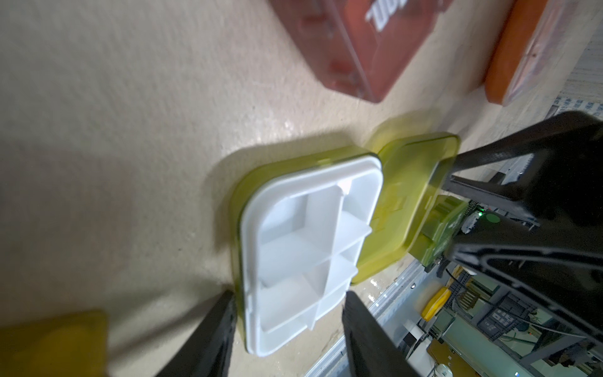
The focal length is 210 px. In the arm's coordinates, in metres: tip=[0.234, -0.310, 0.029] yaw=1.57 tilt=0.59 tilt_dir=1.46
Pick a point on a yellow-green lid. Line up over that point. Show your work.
Yellow-green lid: at (408, 195)
Spot straight below the gripper: (292, 302)
Gap right in the picture ≈ 0.096 m
Gap up in the picture ≈ 0.015 m
Picture right, in the arm's axes = (cos(yaw), sin(yaw)) = (cos(1.57), sin(1.57)) = (0.001, 1.000)
Picture up, in the arm's axes = (-sin(yaw), cos(yaw)) = (-1.000, 0.001)
Move = gap right × picture right + gap up × picture up = 0.096 × (0.001, 1.000) + 0.015 × (-1.000, 0.001) = (-0.015, 0.096) m
New position = tip + move = (0.234, -0.310) + (-0.015, 0.096) = (0.219, -0.214) m
Length of the move = √((-0.015)² + 0.096²) = 0.097 m
Lined up before the move (within 0.02 m)? 0.097 ≥ 0.02, so no
